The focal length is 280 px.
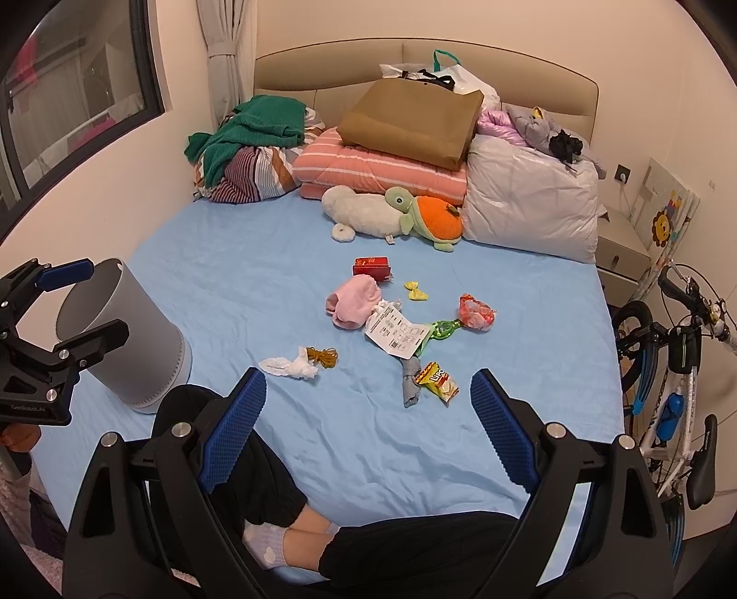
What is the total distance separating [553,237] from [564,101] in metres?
0.687

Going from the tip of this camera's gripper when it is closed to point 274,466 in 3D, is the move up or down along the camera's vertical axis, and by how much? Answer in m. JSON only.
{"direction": "down", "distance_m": 0.248}

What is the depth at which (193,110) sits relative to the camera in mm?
956

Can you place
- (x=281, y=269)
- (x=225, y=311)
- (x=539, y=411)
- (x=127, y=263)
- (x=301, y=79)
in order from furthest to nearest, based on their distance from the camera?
(x=301, y=79) > (x=127, y=263) > (x=281, y=269) > (x=225, y=311) > (x=539, y=411)

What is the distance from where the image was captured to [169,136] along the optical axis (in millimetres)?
900

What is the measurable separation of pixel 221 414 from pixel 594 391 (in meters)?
0.727

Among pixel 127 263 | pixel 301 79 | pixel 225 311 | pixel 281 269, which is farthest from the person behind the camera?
pixel 301 79

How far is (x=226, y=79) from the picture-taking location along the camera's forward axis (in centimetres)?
93.8

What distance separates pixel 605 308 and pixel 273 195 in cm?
125.9

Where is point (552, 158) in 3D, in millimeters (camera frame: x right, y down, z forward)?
(543, -405, 635)

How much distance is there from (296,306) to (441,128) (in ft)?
2.201

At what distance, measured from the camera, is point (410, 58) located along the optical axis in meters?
0.891

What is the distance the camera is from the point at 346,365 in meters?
0.572

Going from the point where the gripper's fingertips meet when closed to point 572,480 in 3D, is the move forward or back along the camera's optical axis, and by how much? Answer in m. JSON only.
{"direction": "back", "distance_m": 0.079}

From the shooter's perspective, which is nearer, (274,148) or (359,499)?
(359,499)

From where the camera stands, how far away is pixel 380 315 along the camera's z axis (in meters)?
0.607

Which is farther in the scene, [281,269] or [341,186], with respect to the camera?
[341,186]

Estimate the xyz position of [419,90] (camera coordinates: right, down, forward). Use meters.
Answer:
(0.177, -0.713, 0.783)

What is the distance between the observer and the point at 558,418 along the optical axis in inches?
17.96

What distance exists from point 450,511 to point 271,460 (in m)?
0.318

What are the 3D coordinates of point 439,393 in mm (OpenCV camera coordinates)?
(136, 186, 508)

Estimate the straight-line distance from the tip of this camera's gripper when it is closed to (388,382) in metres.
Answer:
0.439

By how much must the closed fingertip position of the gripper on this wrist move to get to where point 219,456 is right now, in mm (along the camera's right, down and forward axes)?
(-50, 16, -57)

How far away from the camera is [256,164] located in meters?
0.925

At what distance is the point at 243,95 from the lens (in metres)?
1.108

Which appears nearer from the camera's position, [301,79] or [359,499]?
[359,499]

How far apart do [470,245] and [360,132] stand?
503mm
